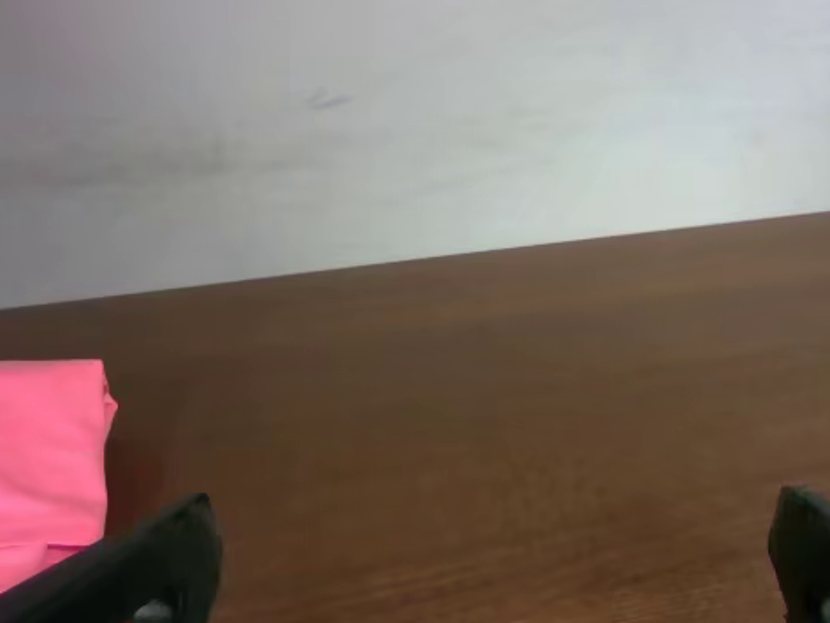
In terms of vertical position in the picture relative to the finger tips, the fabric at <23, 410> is further up.
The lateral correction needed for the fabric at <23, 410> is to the left.
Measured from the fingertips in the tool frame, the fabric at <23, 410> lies 10.6 inches left, 4.6 inches down and 7.6 inches forward.
